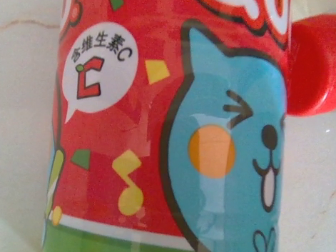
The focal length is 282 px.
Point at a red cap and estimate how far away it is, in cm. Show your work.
Location: (329, 64)
Endpoints: (329, 14), (329, 111)
Apparent span = 111 - 14 = 97 px
Physical span: about 2.8 cm
Distance from the camera = focal length * physical span / apparent span = 282 * 2.8 / 97 = 8.1 cm
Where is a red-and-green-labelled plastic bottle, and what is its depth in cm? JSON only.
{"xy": [158, 175], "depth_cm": 5.5}
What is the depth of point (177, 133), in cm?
5.5
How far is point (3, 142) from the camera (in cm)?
9.9
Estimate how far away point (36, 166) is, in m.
0.10
